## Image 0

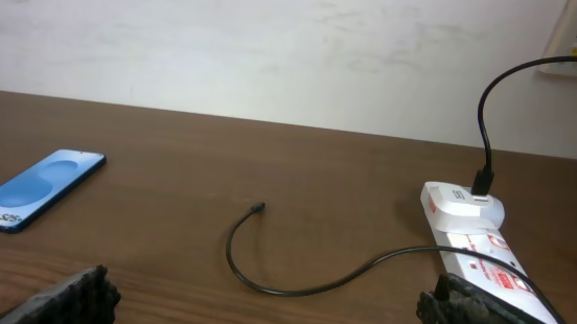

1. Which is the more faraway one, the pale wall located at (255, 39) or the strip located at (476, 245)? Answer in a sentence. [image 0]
My answer is the pale wall.
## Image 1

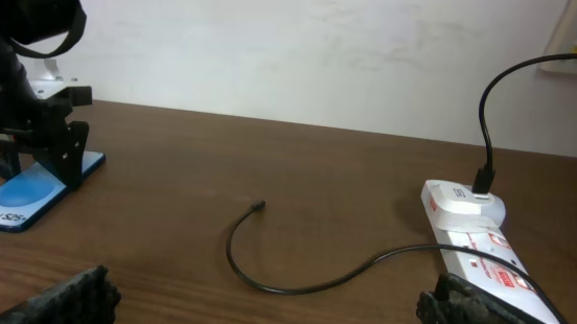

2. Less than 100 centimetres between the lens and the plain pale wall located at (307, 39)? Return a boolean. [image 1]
True
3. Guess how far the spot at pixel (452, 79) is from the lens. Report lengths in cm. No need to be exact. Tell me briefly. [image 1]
57 centimetres from the camera.
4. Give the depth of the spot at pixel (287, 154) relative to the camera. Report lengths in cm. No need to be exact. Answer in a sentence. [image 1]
The camera is 52 centimetres from the spot at pixel (287, 154).
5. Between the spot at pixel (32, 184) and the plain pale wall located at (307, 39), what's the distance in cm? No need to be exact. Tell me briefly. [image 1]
About 44 centimetres apart.
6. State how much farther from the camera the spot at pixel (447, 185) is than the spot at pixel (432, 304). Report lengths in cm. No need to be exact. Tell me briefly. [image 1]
About 27 centimetres.
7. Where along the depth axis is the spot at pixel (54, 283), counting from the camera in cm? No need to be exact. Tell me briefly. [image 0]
28 centimetres from the camera.
